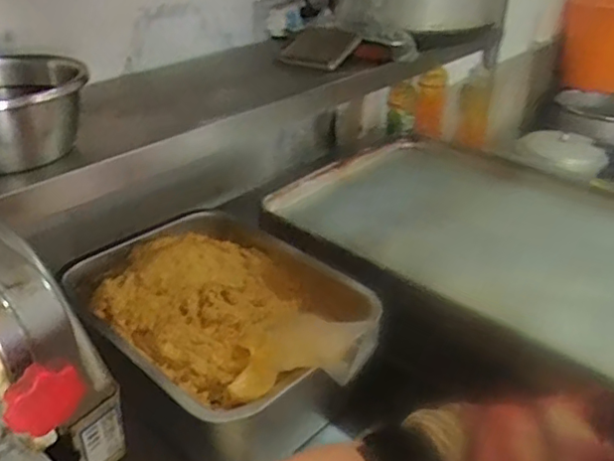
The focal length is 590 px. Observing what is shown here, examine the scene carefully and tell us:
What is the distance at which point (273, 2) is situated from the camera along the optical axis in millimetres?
1119

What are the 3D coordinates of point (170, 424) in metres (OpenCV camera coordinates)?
(-0.159, 0.226, 0.686)

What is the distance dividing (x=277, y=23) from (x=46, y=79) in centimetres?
52.5

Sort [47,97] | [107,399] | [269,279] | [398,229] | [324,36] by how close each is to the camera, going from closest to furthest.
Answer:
[107,399]
[47,97]
[269,279]
[398,229]
[324,36]

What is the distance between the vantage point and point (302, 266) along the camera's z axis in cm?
76.0

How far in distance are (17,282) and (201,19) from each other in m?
0.79

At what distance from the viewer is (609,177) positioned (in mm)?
2170

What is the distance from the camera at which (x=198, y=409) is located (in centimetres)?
55.3

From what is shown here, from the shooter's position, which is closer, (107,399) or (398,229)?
(107,399)

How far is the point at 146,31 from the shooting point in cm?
96.1

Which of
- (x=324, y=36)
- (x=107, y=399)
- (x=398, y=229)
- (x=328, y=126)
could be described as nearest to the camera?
(x=107, y=399)

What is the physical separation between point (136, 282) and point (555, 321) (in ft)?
1.76

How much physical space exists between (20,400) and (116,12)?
2.405 ft

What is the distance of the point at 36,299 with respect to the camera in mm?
366

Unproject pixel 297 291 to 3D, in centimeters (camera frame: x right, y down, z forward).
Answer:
(-1.2, 7.8, 75.0)

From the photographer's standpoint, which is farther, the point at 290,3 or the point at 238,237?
the point at 290,3

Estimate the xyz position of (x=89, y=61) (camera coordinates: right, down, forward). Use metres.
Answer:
(-0.346, -0.270, 0.936)

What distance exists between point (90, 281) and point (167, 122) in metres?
0.25

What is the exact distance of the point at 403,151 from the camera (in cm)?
110.6

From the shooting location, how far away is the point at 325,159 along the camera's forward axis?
134.9 cm

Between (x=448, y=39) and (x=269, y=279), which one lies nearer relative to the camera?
(x=269, y=279)

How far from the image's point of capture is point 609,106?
7.909ft

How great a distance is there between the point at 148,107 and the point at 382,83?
17.09 inches
